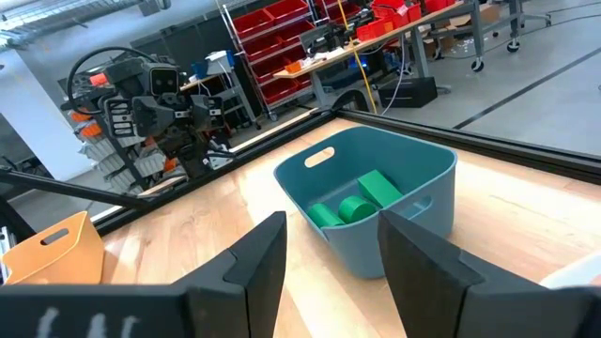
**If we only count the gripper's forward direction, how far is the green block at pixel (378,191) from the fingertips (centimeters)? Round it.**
25

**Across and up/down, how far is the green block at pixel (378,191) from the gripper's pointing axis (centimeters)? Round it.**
8 right and 10 down

